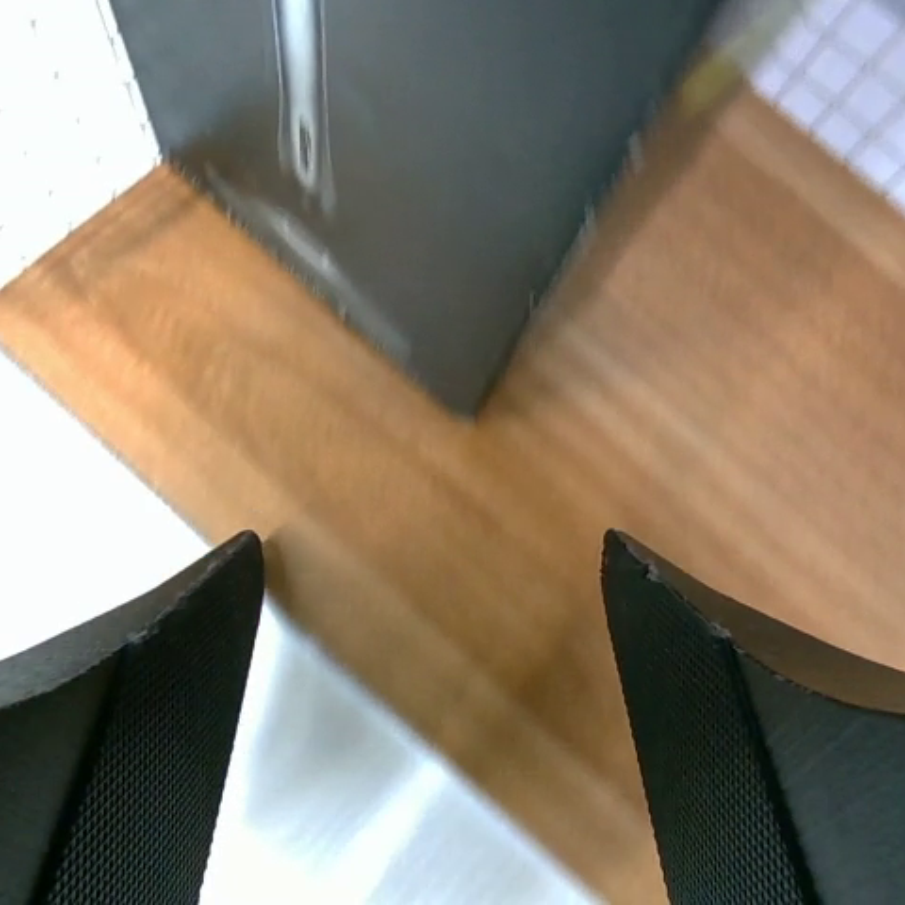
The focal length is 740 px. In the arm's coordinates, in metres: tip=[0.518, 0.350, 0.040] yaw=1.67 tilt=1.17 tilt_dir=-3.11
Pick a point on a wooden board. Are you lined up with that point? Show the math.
Wooden board: at (770, 385)
Spot straight below the gripper: (421, 565)
Gap right in the image ≈ 0.087 m
Gap up in the image ≈ 0.045 m
Image right, in the arm's axes = (cos(yaw), sin(yaw)) = (cos(1.67), sin(1.67)) = (-0.099, 0.995)
Image up, in the arm's axes = (-sin(yaw), cos(yaw)) = (-0.995, -0.099)
Move = gap right * image right + gap up * image up = 0.087 * (-0.099, 0.995) + 0.045 * (-0.995, -0.099) = (-0.053, 0.082) m
Goal = tip + move = (0.518, 0.350) + (-0.053, 0.082) = (0.465, 0.432) m
Length of the move = sqrt((-0.053)^2 + 0.082^2) = 0.098 m
Lined up (within 0.02 m)? 0.098 >= 0.02, so no
